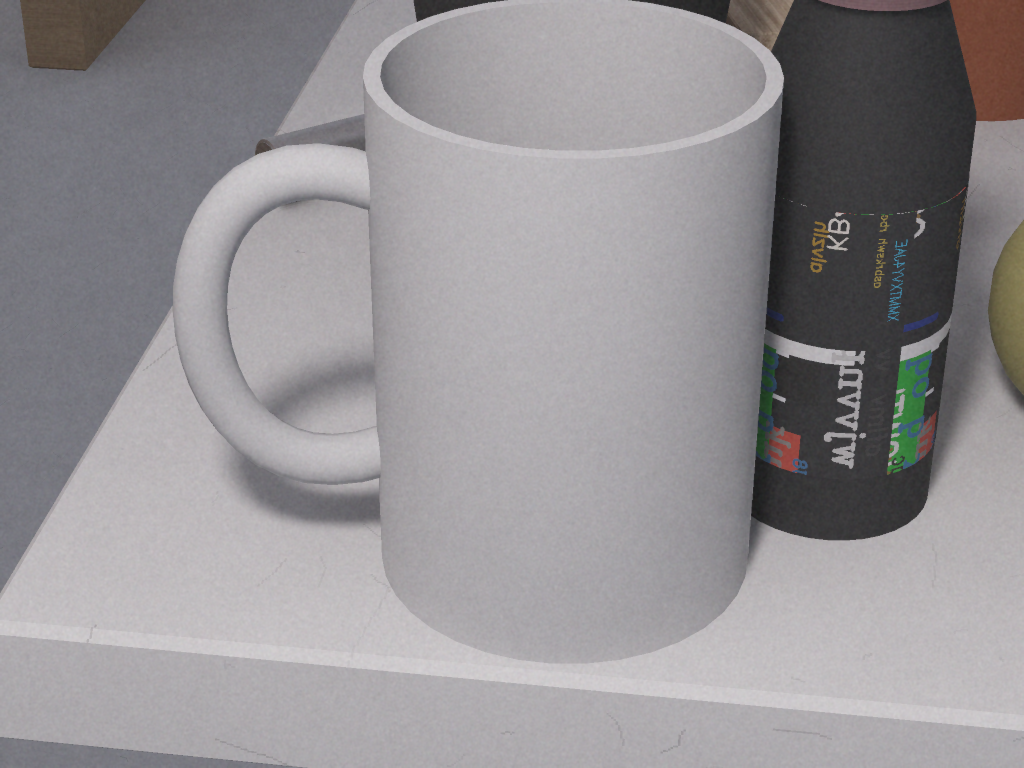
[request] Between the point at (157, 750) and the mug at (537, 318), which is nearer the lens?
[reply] mug at (537, 318)
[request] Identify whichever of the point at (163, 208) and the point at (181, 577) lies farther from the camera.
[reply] point at (163, 208)
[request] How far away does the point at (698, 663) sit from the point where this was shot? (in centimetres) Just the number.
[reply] 37.7
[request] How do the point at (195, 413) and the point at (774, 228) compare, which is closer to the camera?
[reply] point at (774, 228)
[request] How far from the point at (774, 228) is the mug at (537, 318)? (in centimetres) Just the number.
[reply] 6.6
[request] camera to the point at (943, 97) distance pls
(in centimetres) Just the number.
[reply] 36.8
